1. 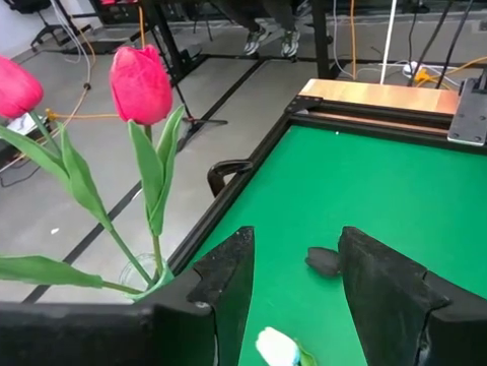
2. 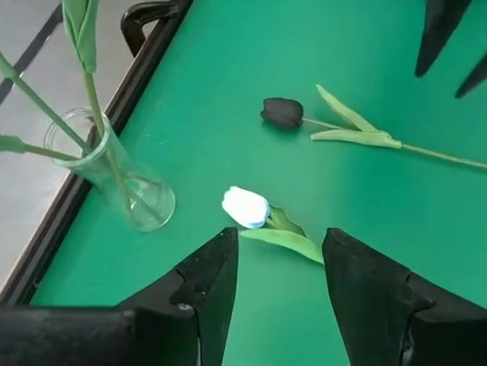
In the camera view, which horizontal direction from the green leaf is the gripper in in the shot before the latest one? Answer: right
